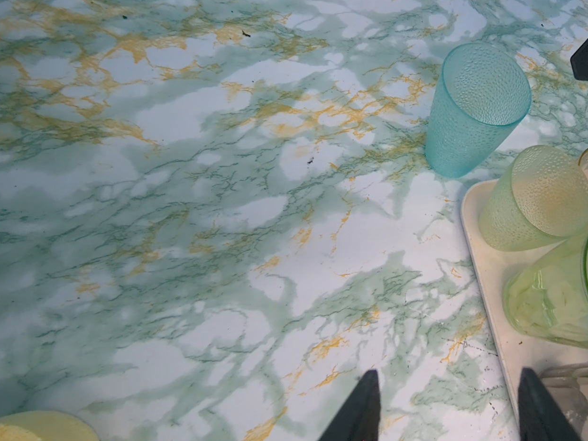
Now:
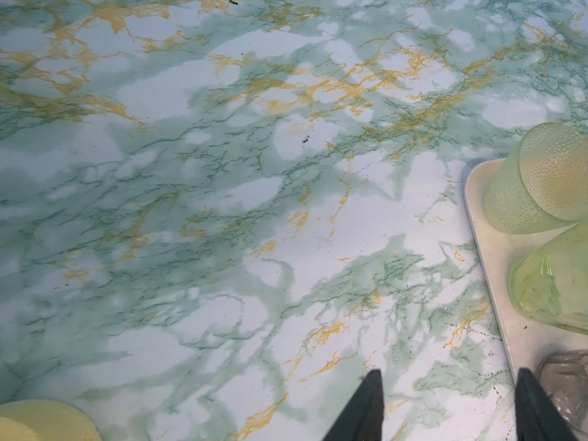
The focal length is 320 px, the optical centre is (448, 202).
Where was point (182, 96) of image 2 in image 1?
[195, 120]
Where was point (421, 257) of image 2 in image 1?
[419, 273]
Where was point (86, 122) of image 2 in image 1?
[105, 143]
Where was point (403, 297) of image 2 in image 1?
[401, 312]
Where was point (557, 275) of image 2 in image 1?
[549, 289]
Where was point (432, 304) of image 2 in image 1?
[429, 319]
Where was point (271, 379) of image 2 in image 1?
[271, 393]
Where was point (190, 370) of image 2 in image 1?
[193, 382]
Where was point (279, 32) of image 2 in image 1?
[288, 61]
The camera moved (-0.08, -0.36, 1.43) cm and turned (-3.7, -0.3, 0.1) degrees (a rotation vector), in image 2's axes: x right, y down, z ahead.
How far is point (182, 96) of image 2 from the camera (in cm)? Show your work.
In image 1: (195, 120)
Lens distortion: small, but non-square pixels can throw off triangulation
Depth by eye ≈ 28.0 cm
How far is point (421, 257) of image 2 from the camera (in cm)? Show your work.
In image 1: (419, 273)
Lens distortion: small
With the camera's turn undone = (419, 273) rotated by (3.7, 0.3, -0.1) degrees = (421, 252)
Parallax in y = 252 − 257 = -5 px, too small to triangulate
Depth by eye ≈ 29.7 cm
